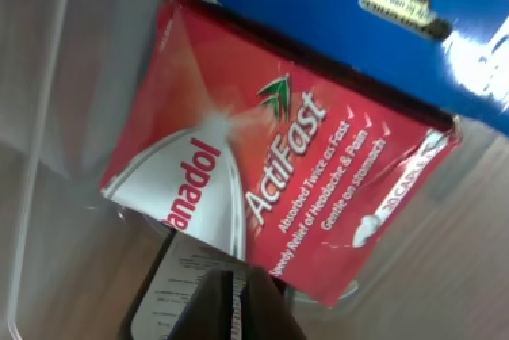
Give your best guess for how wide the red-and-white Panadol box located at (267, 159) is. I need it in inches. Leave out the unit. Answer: 3
